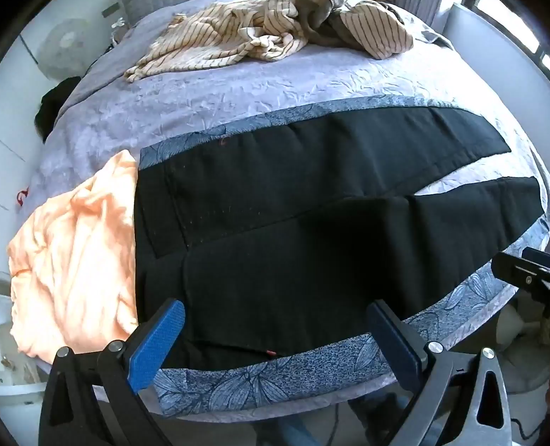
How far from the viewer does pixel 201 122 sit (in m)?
0.31

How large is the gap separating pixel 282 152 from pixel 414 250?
194 mm

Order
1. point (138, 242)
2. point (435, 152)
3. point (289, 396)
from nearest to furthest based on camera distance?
point (289, 396) < point (138, 242) < point (435, 152)

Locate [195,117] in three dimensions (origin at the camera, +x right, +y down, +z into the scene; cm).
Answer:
(-13.1, -17.8, 31.5)

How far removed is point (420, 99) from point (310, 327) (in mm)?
457

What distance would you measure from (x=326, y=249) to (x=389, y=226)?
0.07 metres

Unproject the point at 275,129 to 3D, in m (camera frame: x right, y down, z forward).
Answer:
(0.000, -0.132, 0.286)

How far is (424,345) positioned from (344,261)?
0.492ft

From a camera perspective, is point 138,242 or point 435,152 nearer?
point 138,242

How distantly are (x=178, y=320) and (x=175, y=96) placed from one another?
41.7 cm

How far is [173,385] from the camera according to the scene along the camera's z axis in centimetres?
16.0

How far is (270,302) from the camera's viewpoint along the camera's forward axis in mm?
200

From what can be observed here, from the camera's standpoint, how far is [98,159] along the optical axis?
307mm

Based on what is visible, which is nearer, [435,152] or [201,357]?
[201,357]

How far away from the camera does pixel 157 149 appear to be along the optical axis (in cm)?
28.2

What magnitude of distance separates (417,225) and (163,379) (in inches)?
12.33

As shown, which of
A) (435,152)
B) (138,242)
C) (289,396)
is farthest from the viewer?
(435,152)

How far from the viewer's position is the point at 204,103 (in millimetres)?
324

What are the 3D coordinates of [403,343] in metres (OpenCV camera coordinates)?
(0.051, 0.047, 0.065)

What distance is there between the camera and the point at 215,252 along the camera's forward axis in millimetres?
219

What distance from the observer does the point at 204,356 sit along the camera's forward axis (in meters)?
0.18

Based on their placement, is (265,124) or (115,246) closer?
(115,246)

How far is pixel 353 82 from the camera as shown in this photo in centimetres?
33.9
